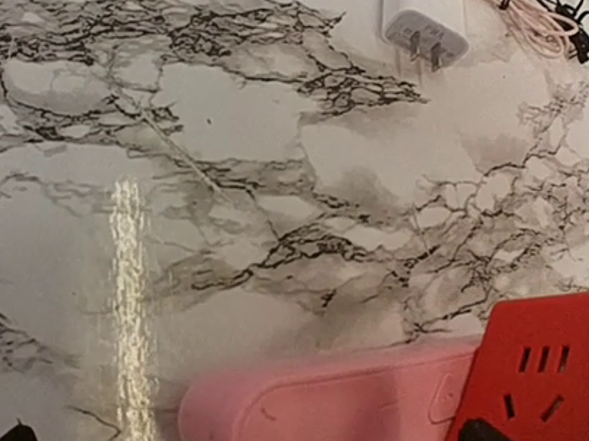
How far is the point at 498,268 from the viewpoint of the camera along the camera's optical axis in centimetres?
21.2

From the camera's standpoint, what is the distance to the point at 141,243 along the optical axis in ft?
0.491

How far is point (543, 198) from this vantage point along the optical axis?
9.63 inches

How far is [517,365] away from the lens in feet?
0.407

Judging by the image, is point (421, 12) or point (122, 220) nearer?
point (122, 220)

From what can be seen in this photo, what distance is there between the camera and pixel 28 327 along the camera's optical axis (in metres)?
0.127

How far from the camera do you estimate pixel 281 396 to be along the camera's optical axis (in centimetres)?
10.2

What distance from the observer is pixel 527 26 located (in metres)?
0.296

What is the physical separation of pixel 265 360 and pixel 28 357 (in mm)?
74

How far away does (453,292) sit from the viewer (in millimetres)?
196

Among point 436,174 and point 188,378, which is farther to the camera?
point 436,174

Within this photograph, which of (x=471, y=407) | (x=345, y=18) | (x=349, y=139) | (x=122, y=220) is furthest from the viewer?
(x=345, y=18)

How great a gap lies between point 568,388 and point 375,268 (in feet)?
0.294

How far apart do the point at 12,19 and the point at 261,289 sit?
13.8 centimetres

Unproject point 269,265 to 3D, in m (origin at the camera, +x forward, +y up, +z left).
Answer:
(0.166, -0.015, 0.008)

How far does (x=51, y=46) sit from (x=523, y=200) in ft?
0.750

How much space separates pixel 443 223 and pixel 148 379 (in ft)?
0.447

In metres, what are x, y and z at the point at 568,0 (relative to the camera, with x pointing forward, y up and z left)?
(0.367, 0.193, -0.252)

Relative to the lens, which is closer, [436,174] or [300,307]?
[300,307]

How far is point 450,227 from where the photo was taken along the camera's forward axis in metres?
0.207

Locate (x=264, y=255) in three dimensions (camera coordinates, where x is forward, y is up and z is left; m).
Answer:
(0.166, -0.012, 0.010)

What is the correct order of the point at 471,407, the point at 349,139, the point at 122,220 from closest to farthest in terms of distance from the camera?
the point at 471,407 < the point at 122,220 < the point at 349,139

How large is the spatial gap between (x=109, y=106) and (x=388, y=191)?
114mm
